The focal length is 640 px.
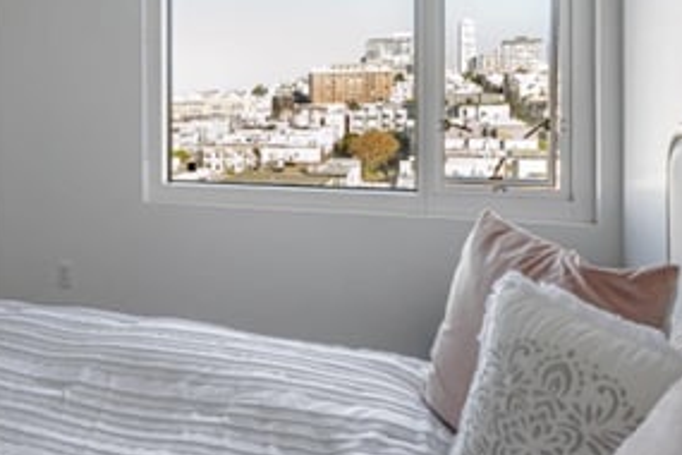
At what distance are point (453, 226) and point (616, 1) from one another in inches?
39.2

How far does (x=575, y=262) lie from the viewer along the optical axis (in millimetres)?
1490

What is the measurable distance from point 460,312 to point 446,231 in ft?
4.00

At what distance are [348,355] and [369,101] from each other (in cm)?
140

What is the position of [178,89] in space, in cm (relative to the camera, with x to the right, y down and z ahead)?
(-78, -66, 296)

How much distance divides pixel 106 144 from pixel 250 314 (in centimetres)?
102

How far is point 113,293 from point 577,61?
2185mm

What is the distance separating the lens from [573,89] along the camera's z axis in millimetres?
2670

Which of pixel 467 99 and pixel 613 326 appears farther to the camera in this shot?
pixel 467 99

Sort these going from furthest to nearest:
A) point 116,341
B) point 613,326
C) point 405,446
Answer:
point 116,341 → point 405,446 → point 613,326

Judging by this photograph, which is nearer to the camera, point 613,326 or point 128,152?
point 613,326

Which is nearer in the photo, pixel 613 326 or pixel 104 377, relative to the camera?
pixel 613 326

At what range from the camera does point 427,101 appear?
2773mm

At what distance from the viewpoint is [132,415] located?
1352mm

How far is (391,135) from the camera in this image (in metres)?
2.85

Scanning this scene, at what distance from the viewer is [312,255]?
9.32 feet

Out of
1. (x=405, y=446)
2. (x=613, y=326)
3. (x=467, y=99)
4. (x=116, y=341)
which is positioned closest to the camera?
(x=613, y=326)

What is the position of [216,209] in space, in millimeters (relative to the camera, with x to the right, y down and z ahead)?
(-570, -82, 2892)

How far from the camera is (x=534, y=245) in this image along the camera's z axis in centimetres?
160

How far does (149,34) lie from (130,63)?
17 centimetres

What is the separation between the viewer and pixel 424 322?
2.80m

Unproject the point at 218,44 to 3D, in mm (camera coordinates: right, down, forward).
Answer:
(-572, -862, 2913)

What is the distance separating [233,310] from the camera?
2921 mm
